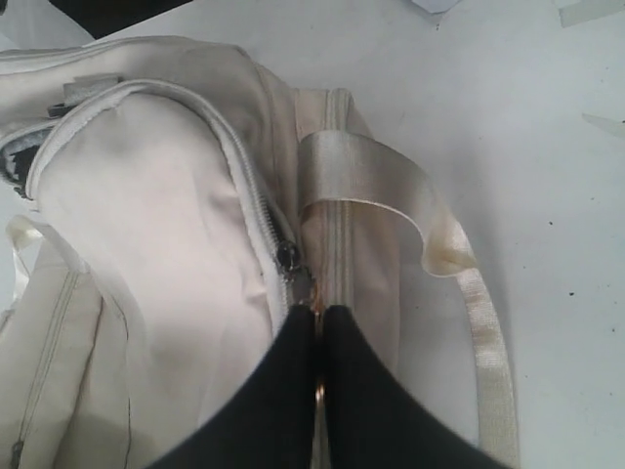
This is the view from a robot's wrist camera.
[INFO] depth to the spot at 363,85: 42.2 centimeters.
[INFO] measured depth of the spot at 344,443: 6.8 centimeters.
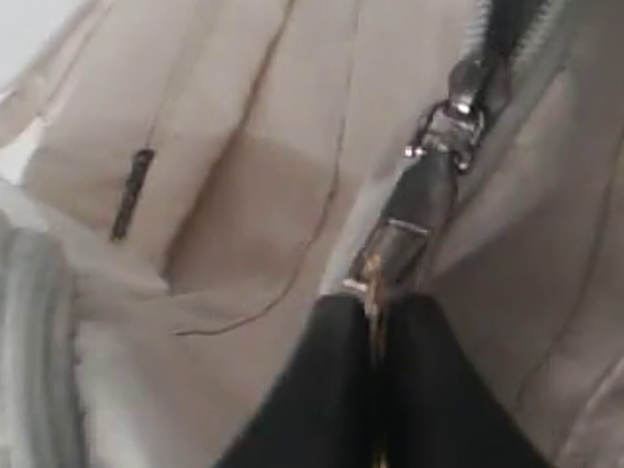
[INFO] depth to the spot at 233,106: 40.4 centimeters.
[INFO] measured depth of the spot at 0,359: 23.3 centimeters.
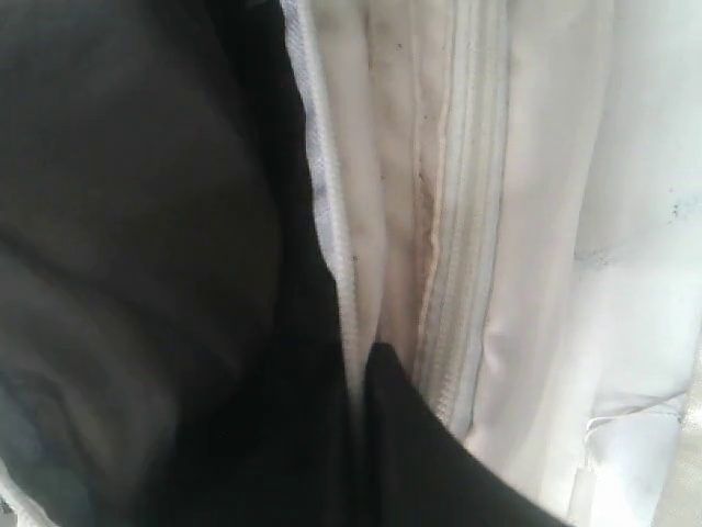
[INFO] depth to the spot at 418,461: 7.3 centimeters.
[INFO] measured depth of the spot at 652,246: 19.3 centimeters.
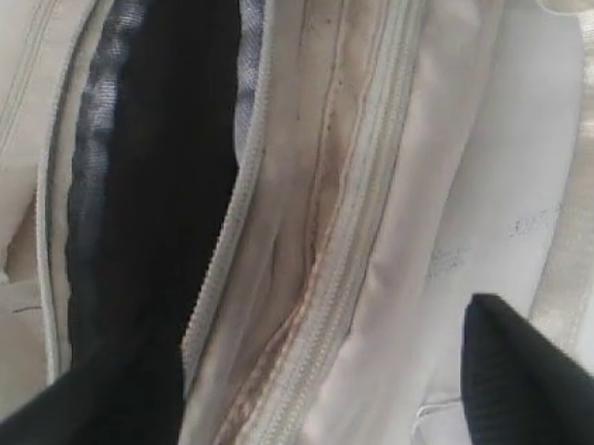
[INFO] depth to the spot at 42,6: 41.7 centimeters.
[INFO] measured depth of the spot at 290,257: 18.4 centimeters.
